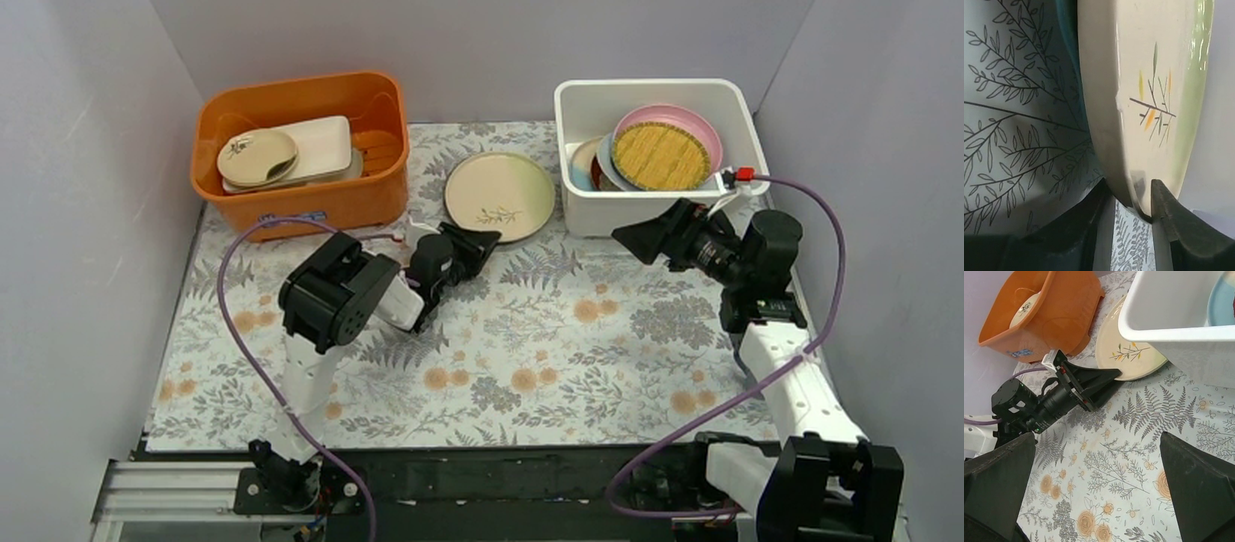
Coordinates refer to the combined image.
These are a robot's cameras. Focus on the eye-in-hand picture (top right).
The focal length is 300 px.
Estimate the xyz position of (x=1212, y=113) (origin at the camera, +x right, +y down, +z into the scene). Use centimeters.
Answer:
(10.1, -2.0, 26.1)

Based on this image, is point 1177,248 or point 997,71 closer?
point 1177,248

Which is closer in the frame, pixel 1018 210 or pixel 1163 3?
pixel 1018 210

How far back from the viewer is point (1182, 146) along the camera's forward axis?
21.6cm

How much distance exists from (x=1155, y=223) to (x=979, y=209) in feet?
0.212

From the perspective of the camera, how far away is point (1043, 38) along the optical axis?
11.3cm

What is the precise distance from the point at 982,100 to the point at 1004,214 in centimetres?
3.7

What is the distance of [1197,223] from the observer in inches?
3.36

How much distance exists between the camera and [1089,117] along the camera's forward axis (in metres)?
0.090

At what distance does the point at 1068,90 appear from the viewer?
0.429ft

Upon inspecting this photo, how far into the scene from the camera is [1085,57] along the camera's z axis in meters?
0.082

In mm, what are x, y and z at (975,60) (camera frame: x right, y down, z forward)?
(-34, -20, 87)

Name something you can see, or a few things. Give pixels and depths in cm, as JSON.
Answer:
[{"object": "painted sprig", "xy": [1152, 109], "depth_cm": 14.7}]

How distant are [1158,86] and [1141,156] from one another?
0.146 ft

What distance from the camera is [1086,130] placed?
14.9 centimetres

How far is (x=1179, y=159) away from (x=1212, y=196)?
0.213 feet

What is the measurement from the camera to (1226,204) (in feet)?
0.805

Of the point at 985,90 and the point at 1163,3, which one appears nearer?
the point at 985,90
